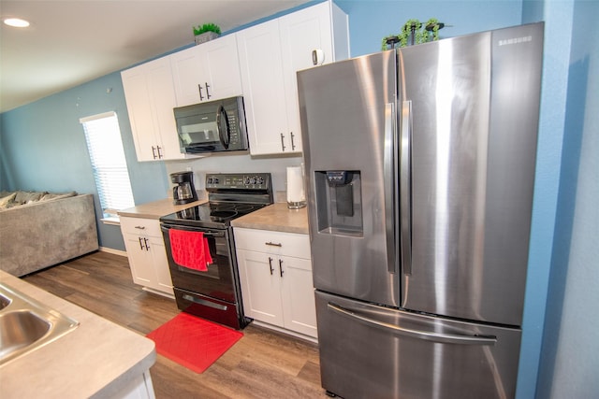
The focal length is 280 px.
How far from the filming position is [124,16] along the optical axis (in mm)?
2170

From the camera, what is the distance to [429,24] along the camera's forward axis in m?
1.52

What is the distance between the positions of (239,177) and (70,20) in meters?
1.75

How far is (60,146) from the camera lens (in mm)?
4738

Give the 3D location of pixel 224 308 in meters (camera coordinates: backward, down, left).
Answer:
(-2.38, 0.92, 0.63)

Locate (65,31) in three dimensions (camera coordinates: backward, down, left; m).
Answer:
(-2.32, -1.38, 1.91)

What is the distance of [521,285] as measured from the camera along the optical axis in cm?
112

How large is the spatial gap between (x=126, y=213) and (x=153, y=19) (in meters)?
1.81

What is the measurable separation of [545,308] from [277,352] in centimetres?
164

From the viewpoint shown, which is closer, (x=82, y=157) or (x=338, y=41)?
(x=338, y=41)

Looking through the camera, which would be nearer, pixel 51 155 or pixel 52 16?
pixel 52 16

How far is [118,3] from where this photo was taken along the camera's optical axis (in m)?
1.97

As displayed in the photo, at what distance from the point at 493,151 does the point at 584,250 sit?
45 centimetres

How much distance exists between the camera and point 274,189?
2.68m

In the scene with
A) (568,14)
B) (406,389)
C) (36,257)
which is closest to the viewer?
(568,14)

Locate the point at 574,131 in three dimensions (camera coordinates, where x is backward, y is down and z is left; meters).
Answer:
(-1.08, -0.26, -1.05)

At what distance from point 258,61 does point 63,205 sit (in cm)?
402

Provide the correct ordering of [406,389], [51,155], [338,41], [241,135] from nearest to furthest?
1. [406,389]
2. [338,41]
3. [241,135]
4. [51,155]

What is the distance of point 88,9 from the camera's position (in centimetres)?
202

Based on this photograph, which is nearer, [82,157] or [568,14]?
[568,14]

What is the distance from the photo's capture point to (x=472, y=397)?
1278 millimetres

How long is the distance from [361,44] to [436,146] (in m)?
1.33

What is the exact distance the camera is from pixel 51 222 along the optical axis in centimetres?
413
